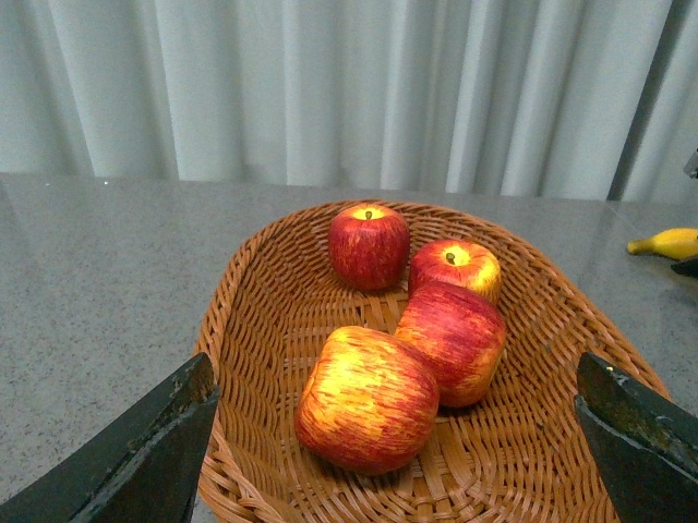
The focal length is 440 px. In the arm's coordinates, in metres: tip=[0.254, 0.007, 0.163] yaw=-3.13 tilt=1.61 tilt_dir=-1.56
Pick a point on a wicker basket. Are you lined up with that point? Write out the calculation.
Wicker basket: at (507, 458)
Spot straight below the gripper: below the picture
Offset right in the picture ≈ 0.084 m
Offset up in the picture ≈ 0.082 m
Picture right, in the arm's axes = (cos(yaw), sin(yaw)) = (cos(-3.13), sin(-3.13)) = (-1.000, -0.012)
Picture up, in the arm's axes = (-sin(yaw), cos(yaw)) = (0.012, -1.000)
Move = offset right * picture right + offset up * picture up = 0.084 * (-1.000, -0.012) + 0.082 * (0.012, -1.000) = (-0.083, -0.083) m
New position = tip + move = (0.254, 0.007) + (-0.083, -0.083) = (0.171, -0.076) m
Length of the move = sqrt((-0.083)^2 + (-0.083)^2) = 0.117 m
Lined up (within 0.02 m)? 0.117 >= 0.02, so no
